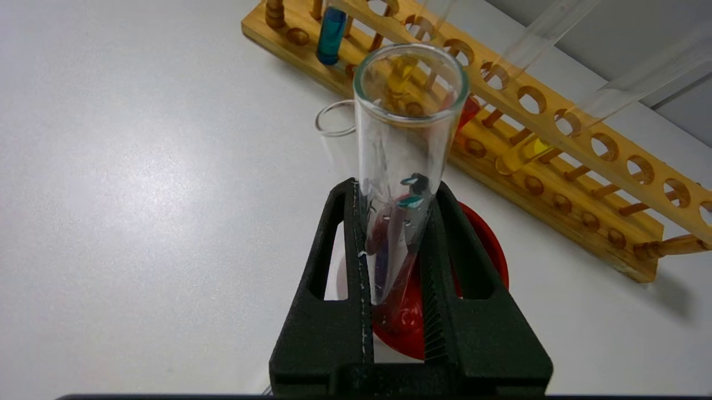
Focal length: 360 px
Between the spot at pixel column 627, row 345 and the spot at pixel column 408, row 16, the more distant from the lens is the spot at pixel column 627, row 345.
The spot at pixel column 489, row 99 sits 24 cm from the camera.
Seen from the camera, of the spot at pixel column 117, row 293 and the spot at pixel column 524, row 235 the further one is the spot at pixel column 524, row 235.
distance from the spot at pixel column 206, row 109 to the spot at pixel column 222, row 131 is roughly 2 cm
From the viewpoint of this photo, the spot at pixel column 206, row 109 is 27 cm away.
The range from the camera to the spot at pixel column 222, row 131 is 27 cm.
